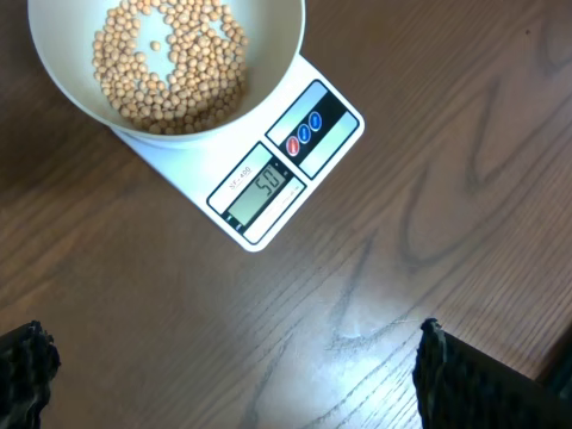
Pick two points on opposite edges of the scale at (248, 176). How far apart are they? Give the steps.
Physical span ~ 15.0 cm
Edges: (184, 194), (304, 60)
Apparent span = sqrt((304 - 184)**2 + (194 - 60)**2) = 180 px
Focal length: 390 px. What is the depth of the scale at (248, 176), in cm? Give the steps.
Depth = focal length * physical span / apparent span = 390 * 15.0 / 180 = 32.5 cm
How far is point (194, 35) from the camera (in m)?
0.293
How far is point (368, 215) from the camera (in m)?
0.342
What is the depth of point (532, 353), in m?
0.347
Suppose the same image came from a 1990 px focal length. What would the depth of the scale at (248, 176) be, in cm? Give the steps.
Depth = focal length * physical span / apparent span = 1990 * 15.0 / 180 = 165.8 cm
